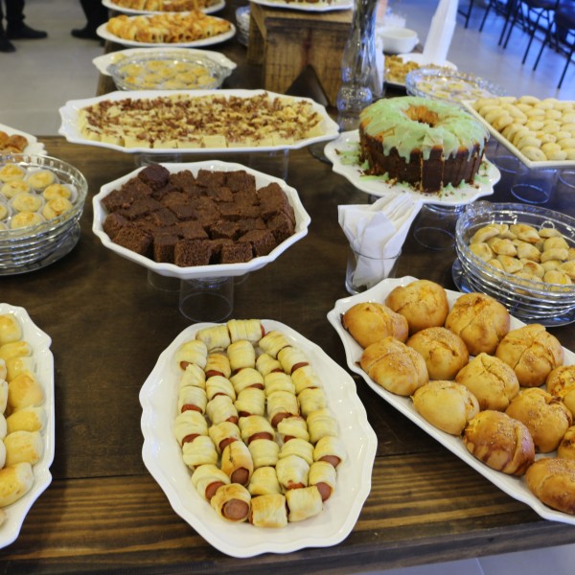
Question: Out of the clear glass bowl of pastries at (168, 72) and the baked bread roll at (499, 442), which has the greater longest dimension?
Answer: The clear glass bowl of pastries

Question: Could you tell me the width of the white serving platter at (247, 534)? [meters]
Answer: 0.255 m

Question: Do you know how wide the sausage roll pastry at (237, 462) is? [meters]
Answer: 0.033 m

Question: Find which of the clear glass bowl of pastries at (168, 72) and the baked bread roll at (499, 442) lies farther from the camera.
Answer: The clear glass bowl of pastries

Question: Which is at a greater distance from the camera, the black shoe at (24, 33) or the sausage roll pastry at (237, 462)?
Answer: The black shoe

